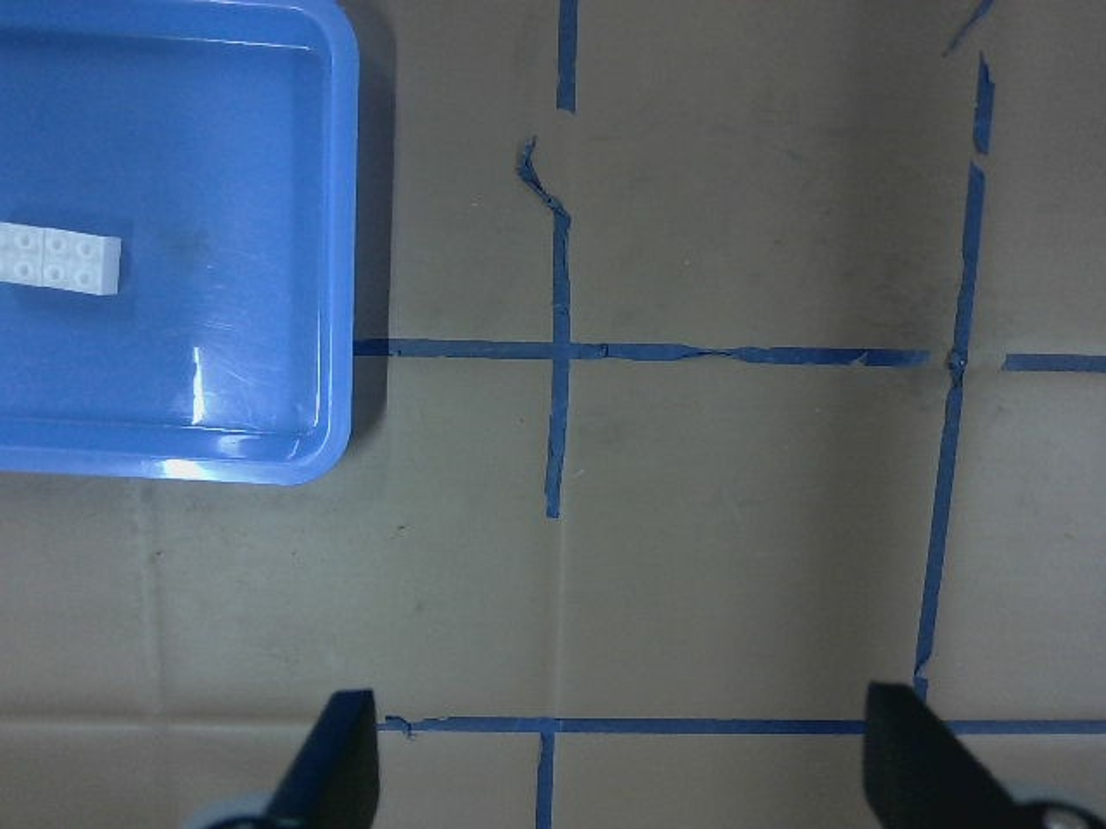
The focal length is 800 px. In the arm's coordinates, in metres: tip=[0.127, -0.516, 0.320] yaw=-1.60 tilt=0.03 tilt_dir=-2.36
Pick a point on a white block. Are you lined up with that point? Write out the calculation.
White block: pixel (44, 258)
Spot straight below the gripper: (568, 451)
Error right in the image ≈ -0.285 m
Error up in the image ≈ 0.116 m
Image right, in the arm's axes = (cos(yaw), sin(yaw)) = (cos(-1.60), sin(-1.60)) = (-0.029, -1.000)
Image up, in the arm's axes = (-sin(yaw), cos(yaw)) = (1.000, -0.029)
Move = error right × image right + error up × image up = -0.285 × (-0.029, -1.000) + 0.116 × (1.000, -0.029) = (0.124, 0.282) m
New position = tip + move = (0.127, -0.516) + (0.124, 0.282) = (0.251, -0.234) m
Distance to move = √(0.124² + 0.282²) = 0.308 m
Lined up (within 0.02 m)? 0.308 ≥ 0.02, so no
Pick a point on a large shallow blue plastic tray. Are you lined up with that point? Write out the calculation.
Large shallow blue plastic tray: pixel (182, 128)
Spot straight below the gripper: (568, 451)
Error right in the image ≈ -0.212 m
Error up in the image ≈ 0.187 m
Image right, in the arm's axes = (cos(yaw), sin(yaw)) = (cos(-1.60), sin(-1.60)) = (-0.029, -1.000)
Image up, in the arm's axes = (-sin(yaw), cos(yaw)) = (1.000, -0.029)
Move = error right × image right + error up × image up = -0.212 × (-0.029, -1.000) + 0.187 × (1.000, -0.029) = (0.193, 0.207) m
New position = tip + move = (0.127, -0.516) + (0.193, 0.207) = (0.320, -0.309) m
Distance to move = √(0.193² + 0.207²) = 0.283 m
Lined up (within 0.02 m)? 0.283 ≥ 0.02, so no
